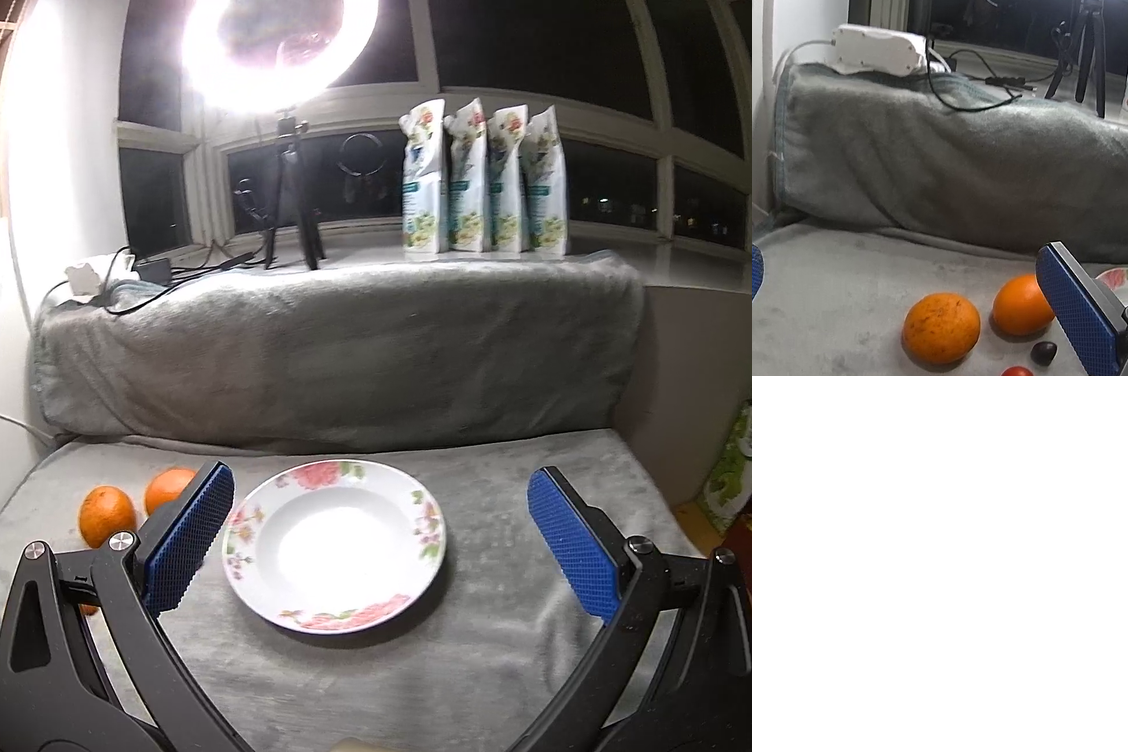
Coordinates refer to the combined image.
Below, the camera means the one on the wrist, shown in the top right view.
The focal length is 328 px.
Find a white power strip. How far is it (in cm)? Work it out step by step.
Pixel: (880, 50)
Edge pixels: (877, 71), (880, 28)
Size in the image = sqrt((880 - 877)^2 + (71 - 28)^2) = 43 px
Physical size ≈ 5.6 cm
Distance from the camera = focal length * physical size / size in the image = 328 * 5.6 / 43 = 42.7 cm
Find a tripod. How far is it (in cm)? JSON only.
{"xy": [1088, 35], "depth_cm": 42.6}
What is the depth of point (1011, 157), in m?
0.37
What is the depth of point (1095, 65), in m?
0.43
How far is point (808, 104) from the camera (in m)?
0.41
